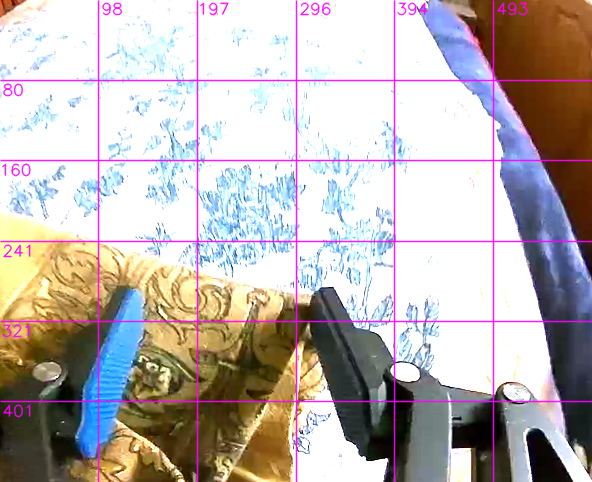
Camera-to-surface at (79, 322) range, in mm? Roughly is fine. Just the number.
114
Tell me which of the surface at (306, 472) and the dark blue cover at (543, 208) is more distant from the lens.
dark blue cover at (543, 208)
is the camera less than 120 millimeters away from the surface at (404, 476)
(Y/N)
Y
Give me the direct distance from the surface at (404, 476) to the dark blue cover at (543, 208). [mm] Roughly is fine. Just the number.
603
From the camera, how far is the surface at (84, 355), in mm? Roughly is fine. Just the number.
78
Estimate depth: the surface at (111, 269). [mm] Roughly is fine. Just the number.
126
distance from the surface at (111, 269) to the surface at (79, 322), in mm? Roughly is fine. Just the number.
22
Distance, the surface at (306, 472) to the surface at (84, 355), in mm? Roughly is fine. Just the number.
92
